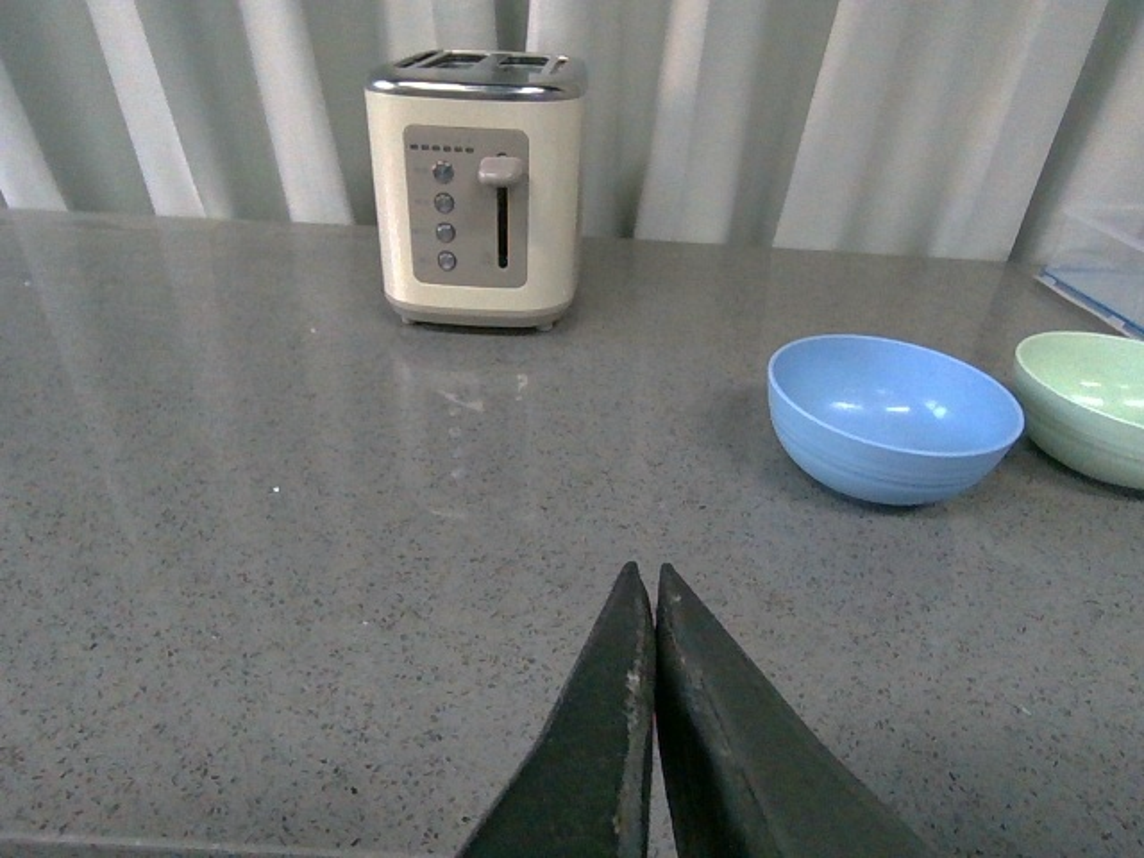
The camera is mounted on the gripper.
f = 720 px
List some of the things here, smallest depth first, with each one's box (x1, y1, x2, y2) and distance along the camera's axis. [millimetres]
blue bowl: [769, 334, 1024, 506]; 442 mm
light green bowl: [1014, 331, 1144, 490]; 474 mm
cream toaster: [365, 50, 586, 329]; 477 mm
clear plastic container: [1040, 206, 1144, 338]; 673 mm

